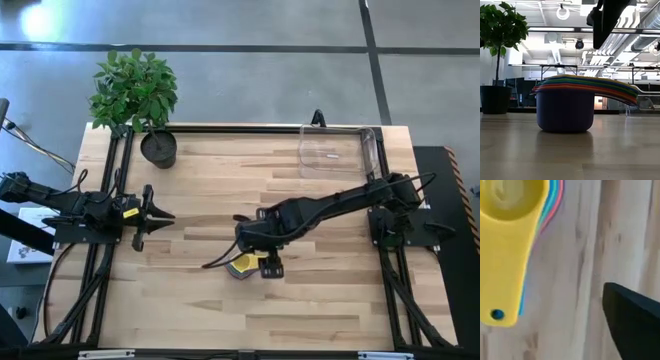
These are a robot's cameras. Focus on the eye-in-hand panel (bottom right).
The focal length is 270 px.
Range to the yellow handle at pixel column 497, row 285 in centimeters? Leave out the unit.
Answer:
18
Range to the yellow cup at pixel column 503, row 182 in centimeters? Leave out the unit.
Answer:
17
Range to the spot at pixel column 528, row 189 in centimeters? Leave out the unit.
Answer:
17
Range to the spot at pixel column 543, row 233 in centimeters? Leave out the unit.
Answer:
25
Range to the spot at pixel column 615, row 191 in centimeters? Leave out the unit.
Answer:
25
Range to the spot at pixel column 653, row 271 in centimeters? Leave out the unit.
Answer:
27
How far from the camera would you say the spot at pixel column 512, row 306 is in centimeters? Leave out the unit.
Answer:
19
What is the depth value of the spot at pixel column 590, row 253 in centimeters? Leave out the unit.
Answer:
26
